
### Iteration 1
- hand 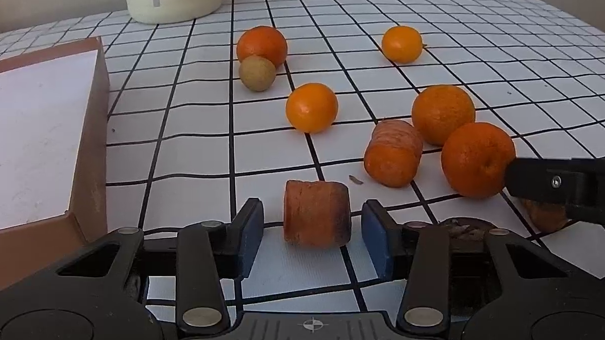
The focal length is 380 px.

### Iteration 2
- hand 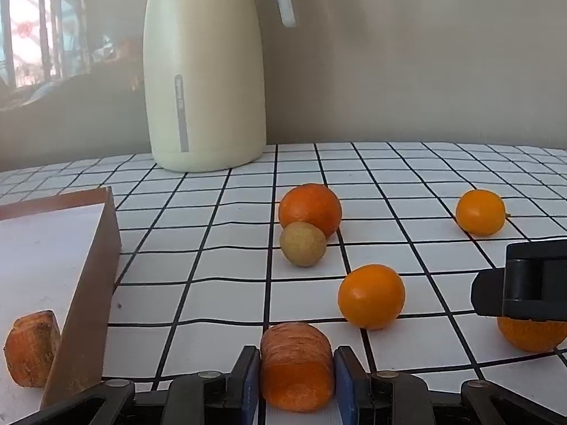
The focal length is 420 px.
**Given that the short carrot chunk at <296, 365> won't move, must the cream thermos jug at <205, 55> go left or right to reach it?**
right

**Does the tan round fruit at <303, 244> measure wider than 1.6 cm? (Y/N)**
Y

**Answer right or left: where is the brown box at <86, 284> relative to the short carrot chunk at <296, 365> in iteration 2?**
left

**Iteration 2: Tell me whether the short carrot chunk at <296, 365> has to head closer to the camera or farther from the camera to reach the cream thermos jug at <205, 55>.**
farther

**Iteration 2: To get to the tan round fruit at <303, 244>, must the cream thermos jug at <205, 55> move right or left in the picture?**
right

